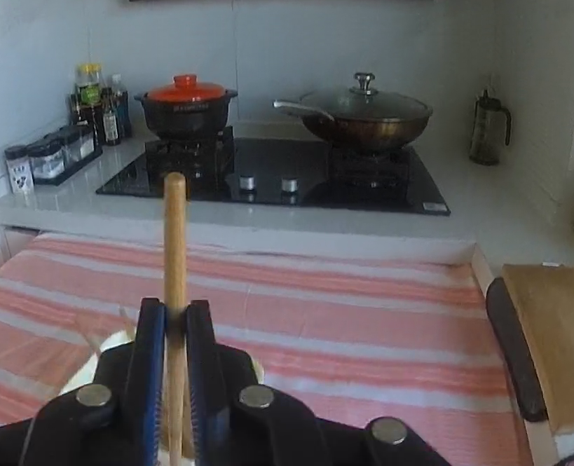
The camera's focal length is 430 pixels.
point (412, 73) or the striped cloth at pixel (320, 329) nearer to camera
the striped cloth at pixel (320, 329)

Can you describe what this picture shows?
It shows a kitchen with cookware on a black stove, jars and bottles on the counter, and a robot gripper in front of a striped cloth.

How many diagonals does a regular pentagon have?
A regular pentagon has five diagonals.

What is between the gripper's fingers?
A light wooden stick

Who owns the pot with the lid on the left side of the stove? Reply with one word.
Unknown

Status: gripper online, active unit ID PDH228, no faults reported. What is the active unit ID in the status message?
PDH228

